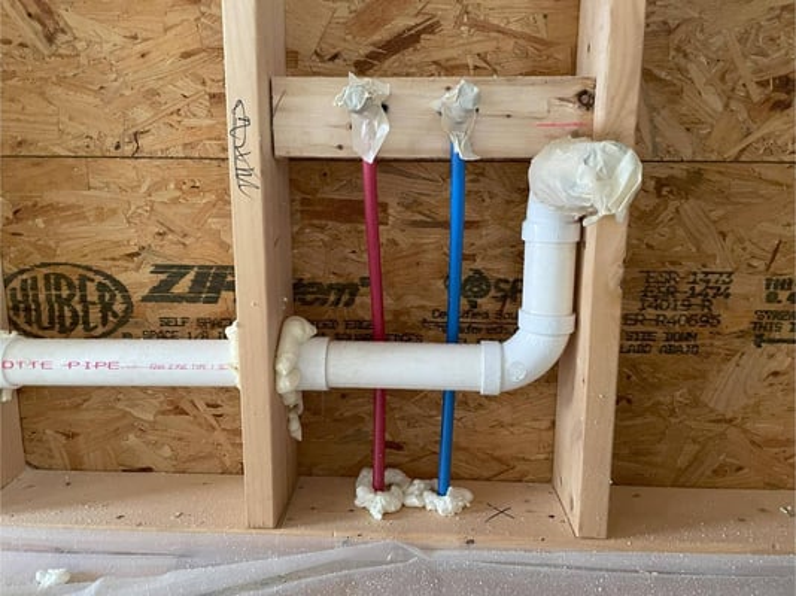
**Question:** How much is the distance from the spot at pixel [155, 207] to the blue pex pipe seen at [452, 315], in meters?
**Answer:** 0.41 m

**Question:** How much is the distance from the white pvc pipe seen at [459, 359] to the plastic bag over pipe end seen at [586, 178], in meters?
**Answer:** 0.27 m

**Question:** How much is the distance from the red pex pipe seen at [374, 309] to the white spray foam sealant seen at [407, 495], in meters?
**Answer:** 0.25 m

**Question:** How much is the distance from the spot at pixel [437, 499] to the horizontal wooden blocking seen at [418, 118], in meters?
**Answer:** 0.47 m

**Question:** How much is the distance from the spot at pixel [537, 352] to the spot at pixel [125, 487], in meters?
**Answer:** 0.57 m

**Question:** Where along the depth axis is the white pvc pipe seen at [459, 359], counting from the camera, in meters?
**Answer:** 1.35 m

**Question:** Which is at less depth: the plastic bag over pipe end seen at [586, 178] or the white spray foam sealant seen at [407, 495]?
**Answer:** The plastic bag over pipe end

